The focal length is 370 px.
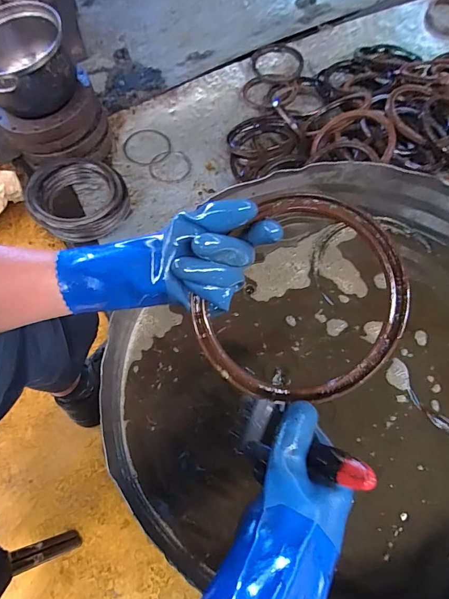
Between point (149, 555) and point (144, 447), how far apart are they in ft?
1.12

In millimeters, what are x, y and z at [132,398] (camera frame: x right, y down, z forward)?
(-122, 133, 464)

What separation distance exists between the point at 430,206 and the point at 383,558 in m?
0.46

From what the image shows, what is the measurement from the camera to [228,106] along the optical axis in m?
1.12

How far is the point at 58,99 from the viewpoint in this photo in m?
0.89

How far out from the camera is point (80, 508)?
25.91 inches

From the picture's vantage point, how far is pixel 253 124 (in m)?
1.08

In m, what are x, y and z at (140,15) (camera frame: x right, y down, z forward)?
(-0.286, -0.909, 1.361)

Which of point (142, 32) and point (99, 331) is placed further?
point (142, 32)

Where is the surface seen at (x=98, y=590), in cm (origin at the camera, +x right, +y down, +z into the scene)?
(-23.0, 53.0, 59.1)

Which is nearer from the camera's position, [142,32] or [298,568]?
[298,568]

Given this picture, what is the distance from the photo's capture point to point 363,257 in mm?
584

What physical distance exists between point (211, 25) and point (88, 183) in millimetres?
764

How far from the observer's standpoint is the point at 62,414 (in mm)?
743

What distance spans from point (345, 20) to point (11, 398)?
1492 mm

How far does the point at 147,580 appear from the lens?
60.0 cm

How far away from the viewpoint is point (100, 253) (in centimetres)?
35.5

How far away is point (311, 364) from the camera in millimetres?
495

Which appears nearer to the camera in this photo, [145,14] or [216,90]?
[216,90]

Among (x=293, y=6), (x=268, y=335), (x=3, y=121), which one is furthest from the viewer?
(x=293, y=6)

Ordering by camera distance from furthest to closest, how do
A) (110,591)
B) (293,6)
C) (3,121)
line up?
1. (293,6)
2. (3,121)
3. (110,591)

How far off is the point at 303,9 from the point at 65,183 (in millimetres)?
1038

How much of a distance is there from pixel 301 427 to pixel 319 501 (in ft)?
0.20
